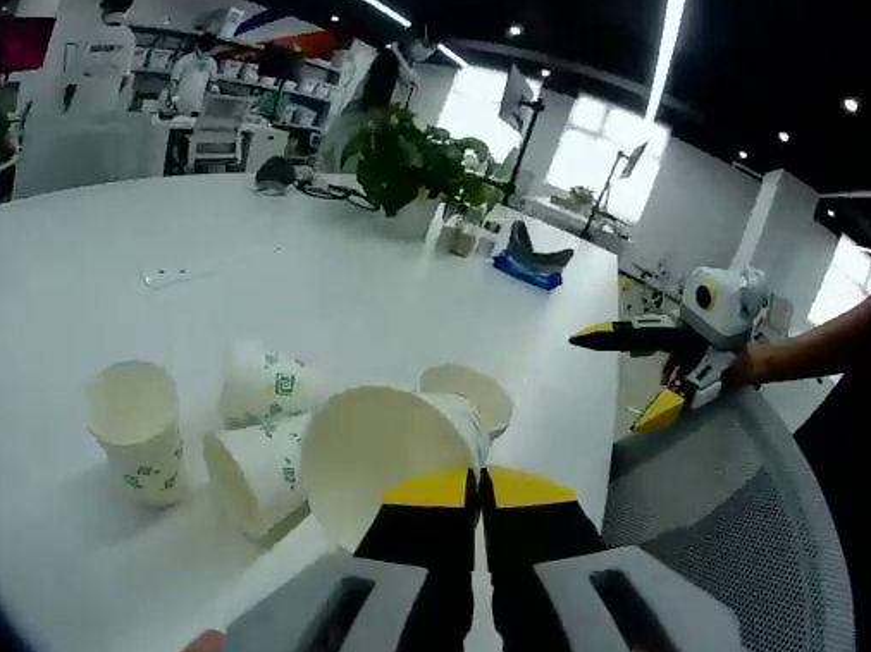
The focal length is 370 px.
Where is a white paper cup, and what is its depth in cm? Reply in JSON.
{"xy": [479, 389], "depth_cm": 26.7}
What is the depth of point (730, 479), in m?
0.250
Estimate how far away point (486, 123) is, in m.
5.474
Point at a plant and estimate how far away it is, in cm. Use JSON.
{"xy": [410, 162], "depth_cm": 72.8}
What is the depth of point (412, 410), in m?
0.114
